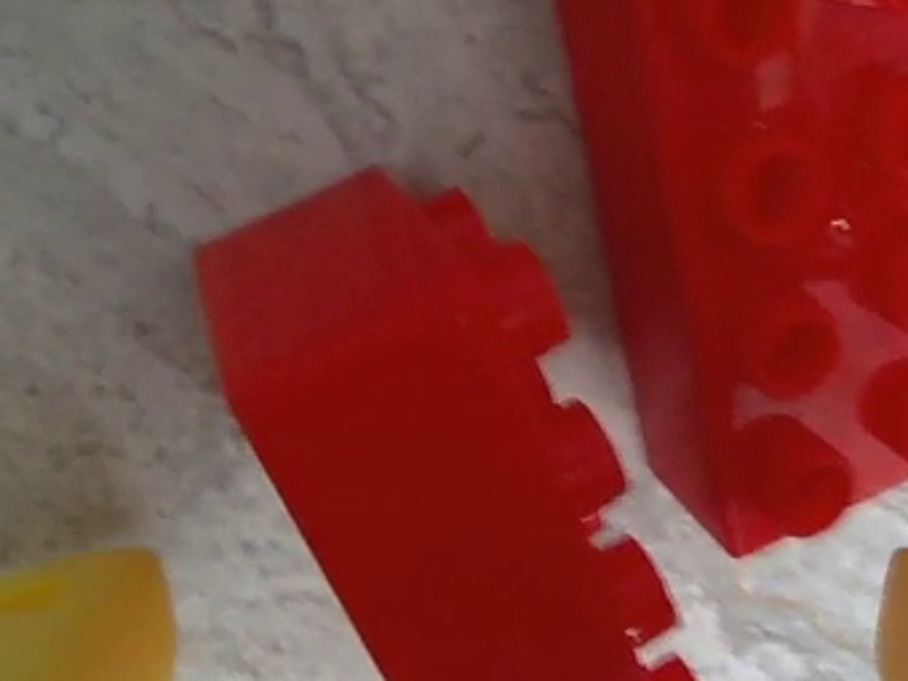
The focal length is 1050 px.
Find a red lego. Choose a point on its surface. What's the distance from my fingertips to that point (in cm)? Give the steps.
Where the fingertips would meet: at (524, 606), depth ≈ 9.3 cm
Red lego: at (380, 332), depth ≈ 7.1 cm
Ahead = object depth − fingertip depth = 7.1 − 9.3 = -2.2 cm
Right of the fingertips ≈ -1.0 cm
Down from the fingertips ≈ -2.7 cm
Distance = √(ahead² + right² + down²) = √((-2.2)² + (-1.0)² + (-2.7)²) = 3.6 cm
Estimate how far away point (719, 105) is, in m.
0.09
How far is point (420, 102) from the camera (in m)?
0.10
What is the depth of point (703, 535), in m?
0.13
